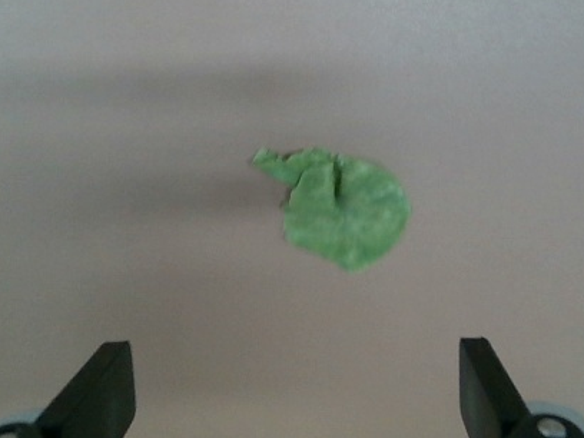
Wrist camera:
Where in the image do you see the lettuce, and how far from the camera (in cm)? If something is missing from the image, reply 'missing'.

column 339, row 209, 49.4 cm

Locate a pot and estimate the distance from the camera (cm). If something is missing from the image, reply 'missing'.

missing

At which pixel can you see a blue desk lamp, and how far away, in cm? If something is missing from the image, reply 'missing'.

missing

